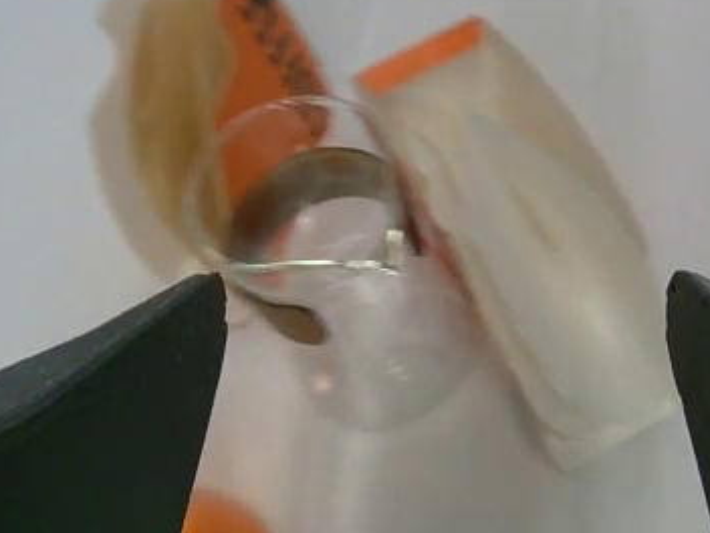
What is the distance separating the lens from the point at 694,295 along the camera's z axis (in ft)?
0.418

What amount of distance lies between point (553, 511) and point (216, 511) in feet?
0.475

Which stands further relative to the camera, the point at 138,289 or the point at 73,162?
the point at 73,162

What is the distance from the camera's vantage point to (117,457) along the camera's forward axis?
10.8 centimetres

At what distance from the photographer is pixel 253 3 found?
15.41 inches

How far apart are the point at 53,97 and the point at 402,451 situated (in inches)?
13.79

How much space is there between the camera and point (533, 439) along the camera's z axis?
1.106ft

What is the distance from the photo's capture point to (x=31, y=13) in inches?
23.74

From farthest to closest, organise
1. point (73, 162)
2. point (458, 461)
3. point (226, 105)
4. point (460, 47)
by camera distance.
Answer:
point (73, 162)
point (226, 105)
point (458, 461)
point (460, 47)

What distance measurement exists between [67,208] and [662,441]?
13.88 inches

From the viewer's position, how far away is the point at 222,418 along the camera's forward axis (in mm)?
384

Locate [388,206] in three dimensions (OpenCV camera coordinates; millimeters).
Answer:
(11, -22, 282)

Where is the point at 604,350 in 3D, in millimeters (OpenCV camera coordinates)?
(95, 32, 299)

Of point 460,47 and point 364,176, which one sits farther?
point 364,176

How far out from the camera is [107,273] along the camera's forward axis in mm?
448

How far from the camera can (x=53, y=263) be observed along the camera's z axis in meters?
0.463

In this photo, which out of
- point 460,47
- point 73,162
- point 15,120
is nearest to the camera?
point 460,47

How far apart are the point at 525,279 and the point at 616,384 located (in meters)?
0.062

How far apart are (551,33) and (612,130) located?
0.277 ft

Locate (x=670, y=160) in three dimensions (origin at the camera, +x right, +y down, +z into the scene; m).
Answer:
(0.160, -0.054, 0.387)

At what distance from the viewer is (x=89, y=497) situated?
0.331 feet

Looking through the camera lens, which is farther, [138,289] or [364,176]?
[138,289]

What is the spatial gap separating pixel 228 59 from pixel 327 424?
0.177 metres
